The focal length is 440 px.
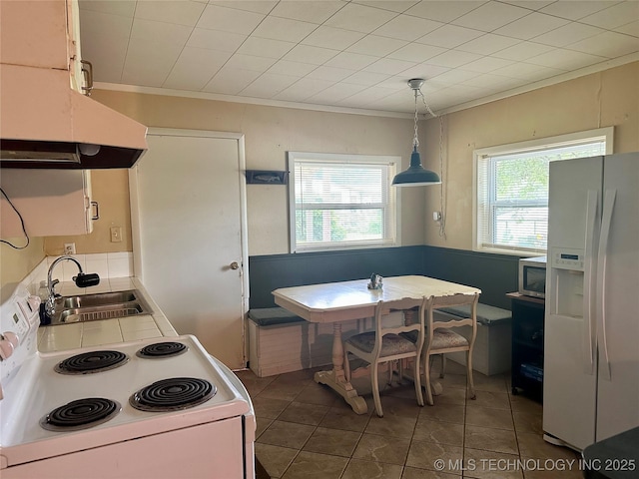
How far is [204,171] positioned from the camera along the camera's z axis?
3.79 m

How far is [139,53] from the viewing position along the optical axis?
2768 mm

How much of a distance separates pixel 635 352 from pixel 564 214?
0.79 metres

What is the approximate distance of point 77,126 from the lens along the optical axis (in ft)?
3.34

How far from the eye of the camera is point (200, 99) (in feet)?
12.3

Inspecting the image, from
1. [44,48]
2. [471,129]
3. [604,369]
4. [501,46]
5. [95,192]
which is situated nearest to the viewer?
[44,48]

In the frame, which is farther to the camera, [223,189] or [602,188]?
[223,189]

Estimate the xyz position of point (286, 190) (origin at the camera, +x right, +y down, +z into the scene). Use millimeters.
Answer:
(-315, -465, 4164)

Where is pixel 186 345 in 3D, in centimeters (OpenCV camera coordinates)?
(-54, 43, 179)

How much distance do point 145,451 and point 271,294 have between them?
9.95 ft

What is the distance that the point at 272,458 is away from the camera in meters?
2.52

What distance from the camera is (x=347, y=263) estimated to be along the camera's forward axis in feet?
14.8

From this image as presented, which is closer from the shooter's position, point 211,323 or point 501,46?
point 501,46

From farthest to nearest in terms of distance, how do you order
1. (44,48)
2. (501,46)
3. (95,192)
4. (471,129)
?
(471,129), (95,192), (501,46), (44,48)

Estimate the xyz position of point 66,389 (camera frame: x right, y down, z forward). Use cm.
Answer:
(-79, 47, 139)

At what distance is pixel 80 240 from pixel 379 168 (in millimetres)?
2899

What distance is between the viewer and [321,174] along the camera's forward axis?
4383mm

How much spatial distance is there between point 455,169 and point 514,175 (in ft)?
2.13

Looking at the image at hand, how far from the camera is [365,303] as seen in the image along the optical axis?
10.0 ft

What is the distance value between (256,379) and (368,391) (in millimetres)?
960

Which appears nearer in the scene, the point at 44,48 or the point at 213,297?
the point at 44,48

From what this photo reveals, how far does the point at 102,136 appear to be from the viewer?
3.52 feet

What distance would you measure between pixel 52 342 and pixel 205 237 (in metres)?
1.99
